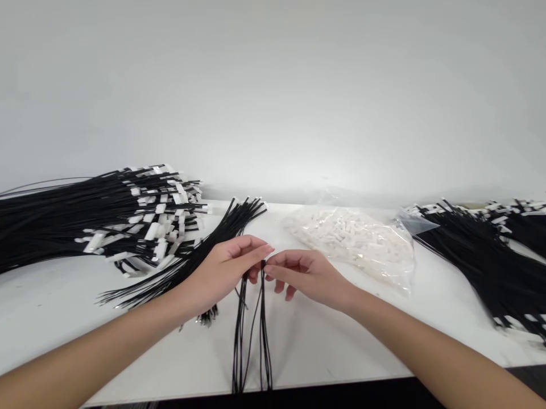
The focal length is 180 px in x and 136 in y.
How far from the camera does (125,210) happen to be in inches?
11.24

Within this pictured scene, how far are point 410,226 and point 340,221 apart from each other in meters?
0.151

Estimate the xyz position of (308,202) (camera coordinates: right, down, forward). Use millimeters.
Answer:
(95, -8, 474)

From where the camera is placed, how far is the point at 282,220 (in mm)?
418

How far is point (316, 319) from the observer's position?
24.4 centimetres

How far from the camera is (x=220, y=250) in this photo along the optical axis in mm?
219

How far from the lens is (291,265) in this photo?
25.7 cm

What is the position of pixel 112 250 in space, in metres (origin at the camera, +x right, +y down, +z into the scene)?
(-0.236, 0.091, 0.284)

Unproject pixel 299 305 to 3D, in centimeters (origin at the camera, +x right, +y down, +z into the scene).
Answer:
(3.9, 19.6, 26.3)

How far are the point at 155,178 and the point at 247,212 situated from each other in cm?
19.8

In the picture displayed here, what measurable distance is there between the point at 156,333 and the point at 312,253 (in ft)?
0.598

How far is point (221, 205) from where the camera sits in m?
0.479

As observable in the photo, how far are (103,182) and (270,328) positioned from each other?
16.09 inches

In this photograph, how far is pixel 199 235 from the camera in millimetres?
362

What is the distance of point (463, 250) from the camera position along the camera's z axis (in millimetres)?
344

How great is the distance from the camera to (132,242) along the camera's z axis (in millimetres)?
289
